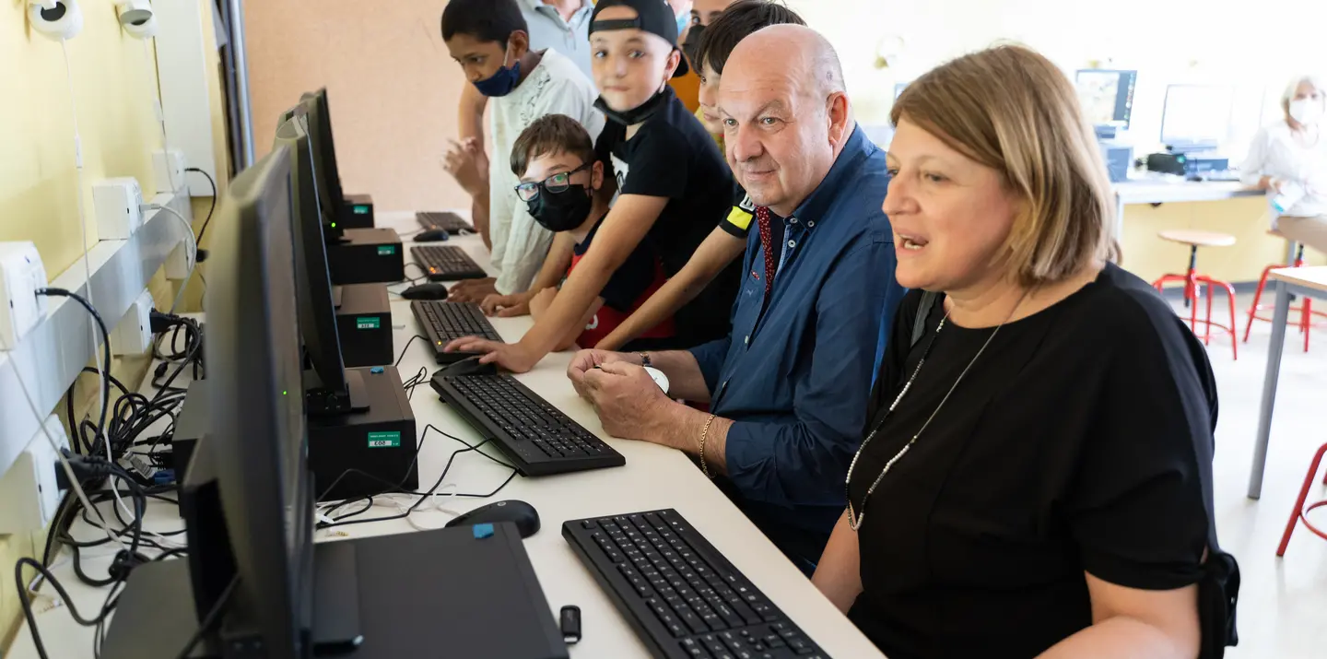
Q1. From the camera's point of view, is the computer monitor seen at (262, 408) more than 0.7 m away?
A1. Yes.

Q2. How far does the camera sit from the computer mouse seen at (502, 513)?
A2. 1.62 m.

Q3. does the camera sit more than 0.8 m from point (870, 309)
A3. Yes.

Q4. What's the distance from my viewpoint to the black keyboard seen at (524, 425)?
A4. 1.92 m.

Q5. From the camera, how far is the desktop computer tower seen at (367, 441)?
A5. 1.71 m.

